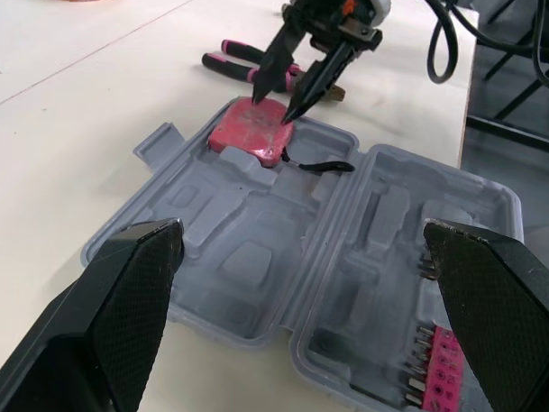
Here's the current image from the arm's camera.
For this image, determine the depth of the point at (269, 120).
[A] 0.602 m [B] 0.296 m
B
how far away is the point at (100, 279) from the camera in this shot
[A] 0.064 m [B] 0.138 m
A
Is it the case that the point at (213, 390) is closer to the camera than the pink-handled pliers at (233, 69)?
[A] Yes [B] No
A
Could you estimate how far the point at (453, 161) is from the camera?
[A] 0.116 m [B] 0.194 m [C] 0.323 m
C
